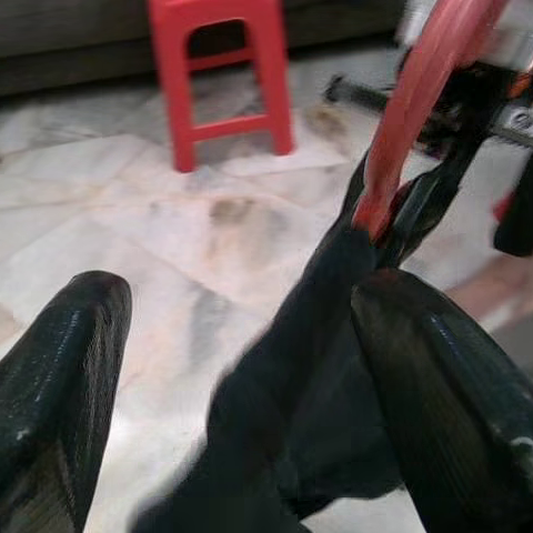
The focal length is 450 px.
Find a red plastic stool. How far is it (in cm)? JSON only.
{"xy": [178, 19], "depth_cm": 95.7}
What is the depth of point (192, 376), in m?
0.917
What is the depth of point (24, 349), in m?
0.065
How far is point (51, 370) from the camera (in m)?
0.062
